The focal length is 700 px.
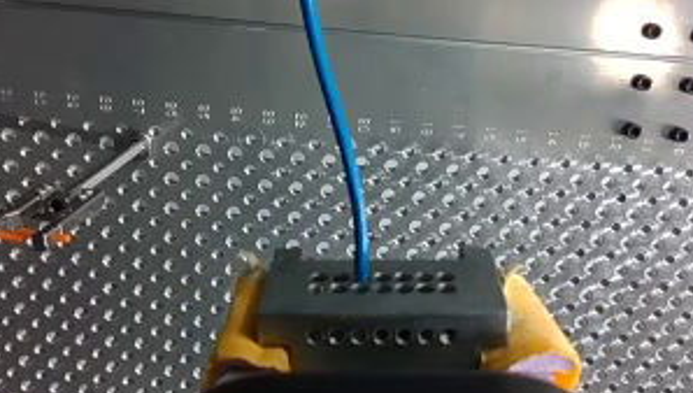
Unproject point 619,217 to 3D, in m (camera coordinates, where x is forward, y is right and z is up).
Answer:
(0.453, 0.179, -0.014)

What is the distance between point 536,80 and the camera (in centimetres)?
42.8

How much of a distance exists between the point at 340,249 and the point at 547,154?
14.8cm

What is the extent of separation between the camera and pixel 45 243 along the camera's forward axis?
0.965 ft

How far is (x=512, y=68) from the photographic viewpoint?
426 mm

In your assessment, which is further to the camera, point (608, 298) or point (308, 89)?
point (608, 298)

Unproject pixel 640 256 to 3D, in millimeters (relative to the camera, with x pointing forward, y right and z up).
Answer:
(464, 197, -41)

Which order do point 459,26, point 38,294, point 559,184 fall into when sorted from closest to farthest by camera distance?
point 459,26, point 559,184, point 38,294

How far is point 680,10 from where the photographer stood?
16.27 inches

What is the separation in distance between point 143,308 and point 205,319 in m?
0.043

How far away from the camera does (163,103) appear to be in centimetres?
43.8

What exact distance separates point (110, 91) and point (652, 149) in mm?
340

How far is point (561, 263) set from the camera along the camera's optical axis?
46.7 cm

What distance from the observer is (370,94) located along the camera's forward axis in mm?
433

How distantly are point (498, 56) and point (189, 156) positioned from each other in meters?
0.203

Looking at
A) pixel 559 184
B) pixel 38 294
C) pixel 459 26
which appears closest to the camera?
pixel 459 26

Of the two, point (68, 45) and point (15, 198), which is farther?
point (15, 198)

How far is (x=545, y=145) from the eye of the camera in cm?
44.0

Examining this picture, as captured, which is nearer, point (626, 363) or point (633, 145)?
point (633, 145)

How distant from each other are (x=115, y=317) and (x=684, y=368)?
39.8cm

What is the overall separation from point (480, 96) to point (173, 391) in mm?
297

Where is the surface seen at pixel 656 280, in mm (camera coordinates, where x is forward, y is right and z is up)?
(466, 209, -56)

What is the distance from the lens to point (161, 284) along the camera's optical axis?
475 millimetres
